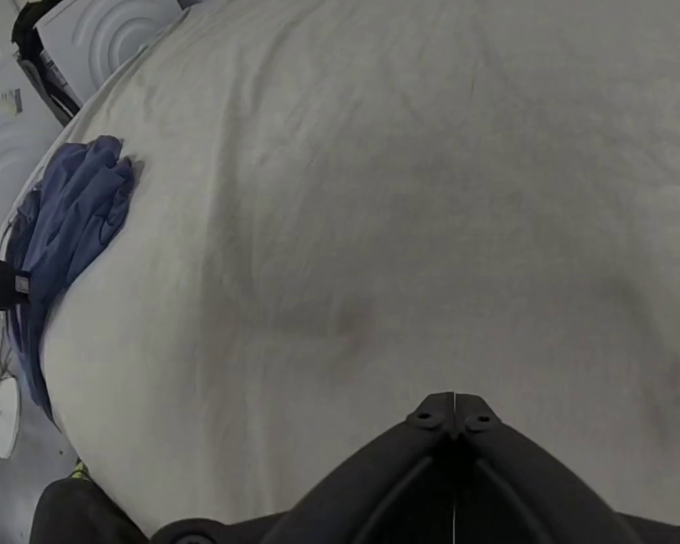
(1) Range to pixel [306, 474]? A rough figure will do.
Solution: 0.18 meters
(2) In the actual world, pixel [151, 56] is how far from pixel [358, 8]? A rough figure will do.
Solution: 0.67 meters
(3) camera to pixel [177, 319] longer than camera to pixel [151, 56]?
Solution: No
(4) depth from camera for pixel [273, 72]
A rough figure will do.
Solution: 0.42 meters
(5) Work out which of pixel [346, 256] and pixel [456, 418] is closer to the camera.
Solution: Pixel [456, 418]
(6) How far away from the viewer does pixel [358, 8] sit? A rough figure will do.
Solution: 0.46 meters
